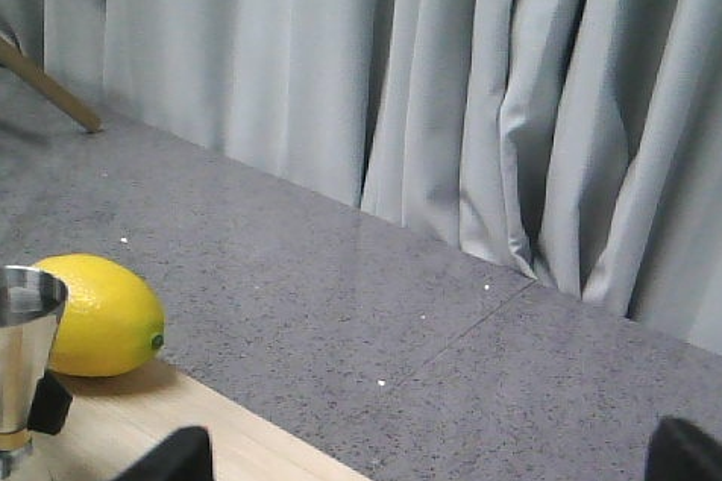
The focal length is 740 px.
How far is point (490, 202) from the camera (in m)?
0.67
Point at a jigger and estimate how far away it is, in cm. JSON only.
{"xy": [5, 310], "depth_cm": 28.2}
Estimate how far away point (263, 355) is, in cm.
49.6
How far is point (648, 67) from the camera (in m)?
0.58
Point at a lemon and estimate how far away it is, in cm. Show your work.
Position in the image: (113, 322)
Opposite edges: (95, 255), (111, 375)
Apparent span = sqrt((111 - 95)^2 + (375 - 255)^2) = 121 px
Real span: about 6.7 cm
Depth = focal length * real span / apparent span = 740 * 6.7 / 121 = 41.0 cm
